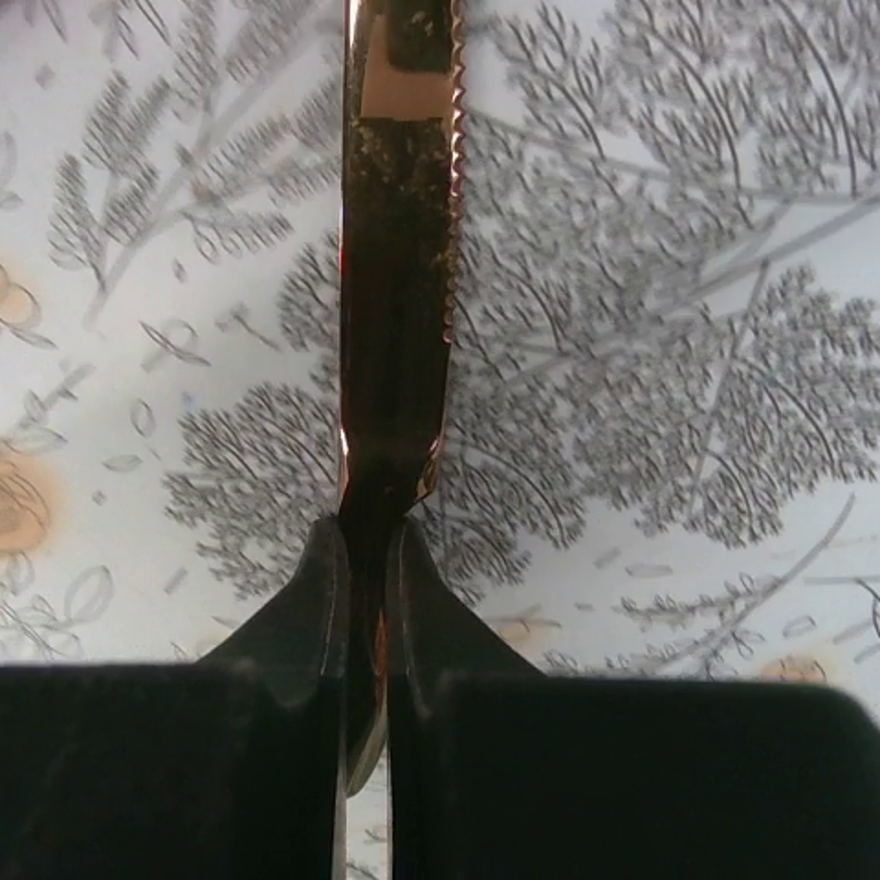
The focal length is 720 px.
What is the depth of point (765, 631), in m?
0.160
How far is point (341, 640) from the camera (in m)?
0.088
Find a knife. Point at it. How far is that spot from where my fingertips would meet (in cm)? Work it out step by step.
Where the fingertips would meet: at (373, 540), depth: about 14.9 cm
Knife: at (402, 68), depth: about 10.5 cm
Ahead = object depth - fingertip depth = 10.5 - 14.9 = -4.4 cm
Right of the fingertips: about 0.5 cm
Down from the fingertips: about -7.5 cm
Straight-line distance = sqrt(ahead^2 + right^2 + down^2) = sqrt((-4.4)^2 + 0.5^2 + (-7.5)^2) = 8.7 cm
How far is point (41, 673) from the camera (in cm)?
3.4
